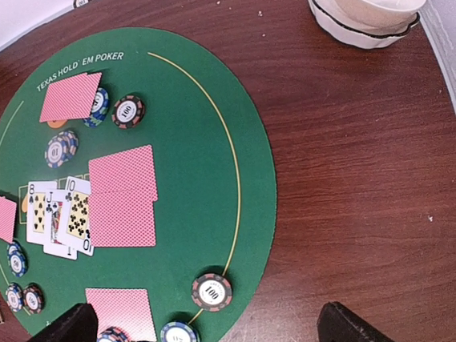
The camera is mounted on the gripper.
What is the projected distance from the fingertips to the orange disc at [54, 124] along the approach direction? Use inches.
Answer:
roughly 11.0 in
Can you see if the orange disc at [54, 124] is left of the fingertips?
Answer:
yes
